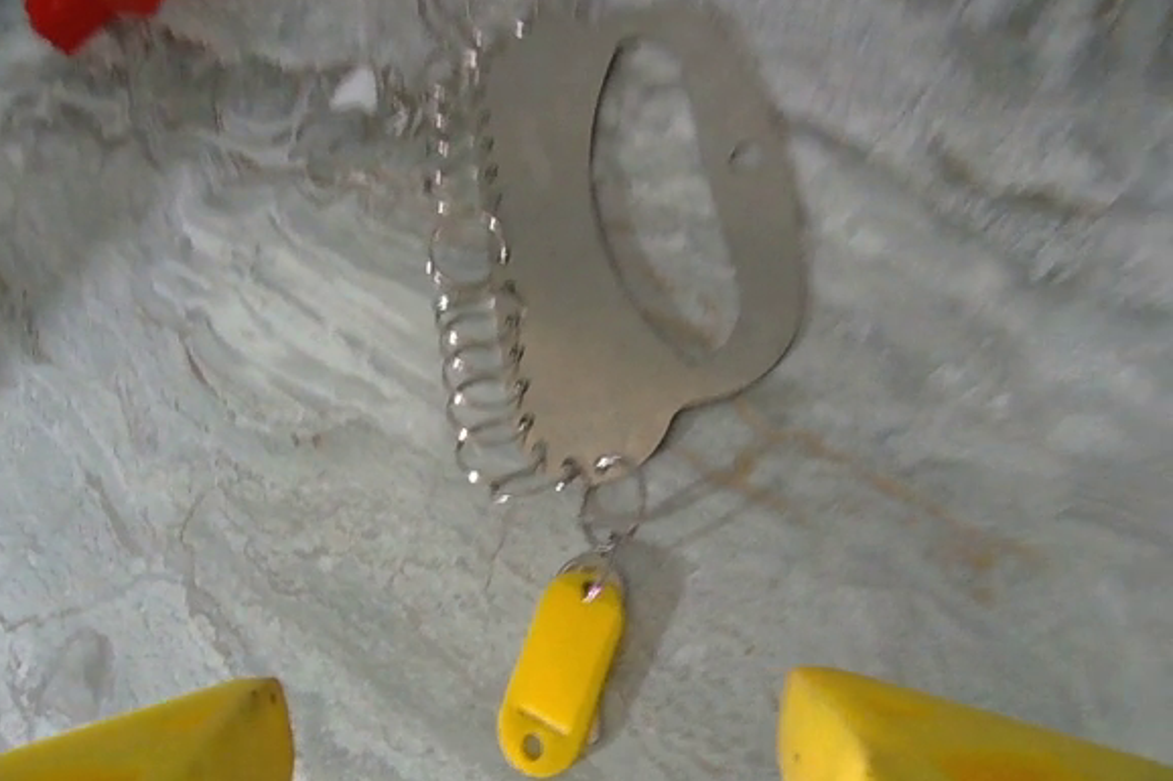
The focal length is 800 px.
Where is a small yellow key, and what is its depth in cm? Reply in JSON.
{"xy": [561, 670], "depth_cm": 18.4}
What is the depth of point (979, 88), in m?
0.185
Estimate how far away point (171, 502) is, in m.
0.261
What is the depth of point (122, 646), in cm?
25.2
